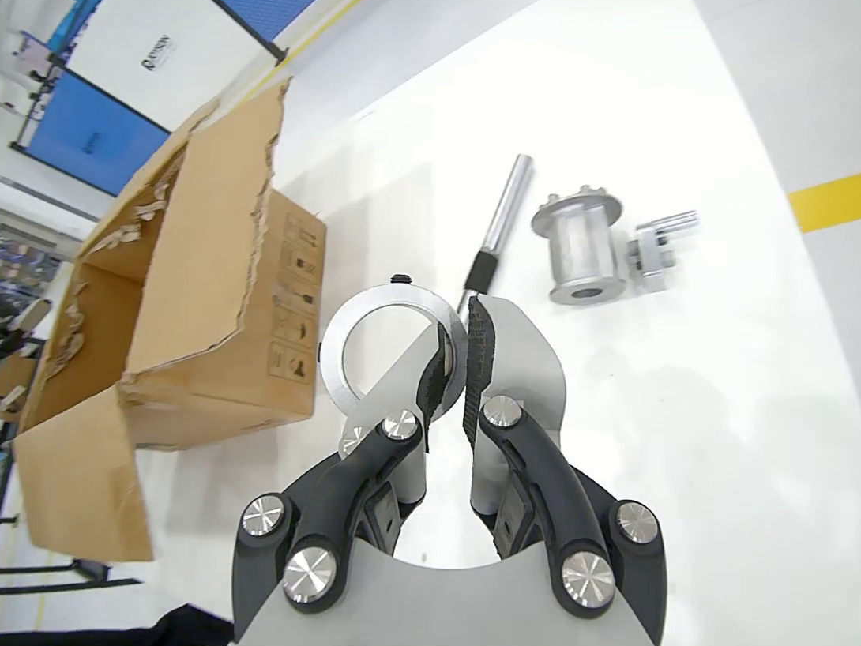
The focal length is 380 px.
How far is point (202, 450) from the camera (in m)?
0.452
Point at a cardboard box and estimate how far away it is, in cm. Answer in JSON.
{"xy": [186, 333], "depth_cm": 22.5}
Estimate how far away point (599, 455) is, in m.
0.225
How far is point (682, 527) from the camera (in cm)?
19.2
